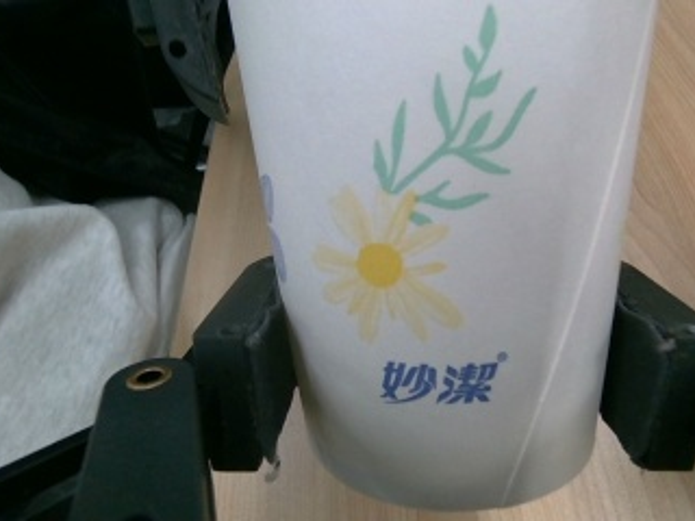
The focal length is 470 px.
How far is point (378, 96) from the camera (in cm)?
4.9
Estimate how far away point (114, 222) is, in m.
0.285
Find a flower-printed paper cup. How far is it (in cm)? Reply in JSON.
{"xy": [444, 111], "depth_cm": 4.9}
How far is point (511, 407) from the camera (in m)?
0.064
